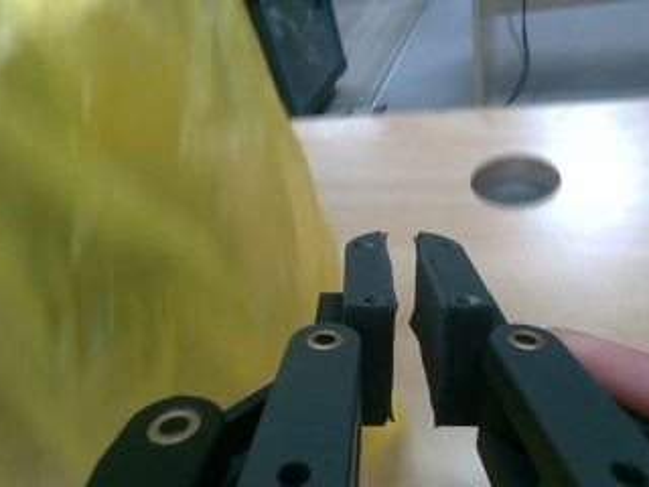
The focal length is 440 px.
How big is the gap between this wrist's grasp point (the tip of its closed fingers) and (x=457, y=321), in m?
0.037

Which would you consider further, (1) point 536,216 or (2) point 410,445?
(1) point 536,216

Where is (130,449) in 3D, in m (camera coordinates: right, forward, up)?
(-0.023, 0.056, -0.025)

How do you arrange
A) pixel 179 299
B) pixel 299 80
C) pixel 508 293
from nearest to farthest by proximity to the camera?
pixel 179 299 < pixel 508 293 < pixel 299 80

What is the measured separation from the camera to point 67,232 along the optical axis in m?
0.091

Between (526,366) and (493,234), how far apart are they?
17.4cm

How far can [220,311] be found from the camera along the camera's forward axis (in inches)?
4.29

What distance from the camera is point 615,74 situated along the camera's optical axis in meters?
1.418

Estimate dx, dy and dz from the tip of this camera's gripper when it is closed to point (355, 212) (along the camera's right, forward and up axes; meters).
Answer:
(0.001, 0.158, 0.026)

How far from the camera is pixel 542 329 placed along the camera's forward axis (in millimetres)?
70

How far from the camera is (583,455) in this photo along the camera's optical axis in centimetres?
4.7

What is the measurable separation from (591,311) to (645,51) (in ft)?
5.923

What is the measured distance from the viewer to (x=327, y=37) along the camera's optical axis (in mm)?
1757

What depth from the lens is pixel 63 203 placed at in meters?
0.091

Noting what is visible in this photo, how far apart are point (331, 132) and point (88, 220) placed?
272mm

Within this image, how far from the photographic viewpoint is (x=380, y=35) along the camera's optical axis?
2.213m

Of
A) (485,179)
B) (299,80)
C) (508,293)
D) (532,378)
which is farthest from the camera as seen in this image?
(299,80)

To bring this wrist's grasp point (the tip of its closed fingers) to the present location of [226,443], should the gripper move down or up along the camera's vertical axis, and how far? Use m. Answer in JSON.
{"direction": "down", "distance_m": 0.021}

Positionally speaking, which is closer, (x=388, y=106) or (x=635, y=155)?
(x=635, y=155)

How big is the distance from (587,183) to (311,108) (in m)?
1.492

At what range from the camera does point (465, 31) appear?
1995 millimetres

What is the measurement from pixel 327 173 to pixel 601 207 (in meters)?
0.170

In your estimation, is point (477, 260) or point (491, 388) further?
point (477, 260)

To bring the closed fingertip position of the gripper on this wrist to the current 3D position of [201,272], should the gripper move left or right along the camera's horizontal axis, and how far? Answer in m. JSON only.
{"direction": "left", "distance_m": 0.047}

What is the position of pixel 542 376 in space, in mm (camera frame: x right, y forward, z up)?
(31, 60, -19)

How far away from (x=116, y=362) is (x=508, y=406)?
0.253 feet

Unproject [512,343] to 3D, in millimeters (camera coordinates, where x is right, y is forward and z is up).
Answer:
(30, 68, -16)
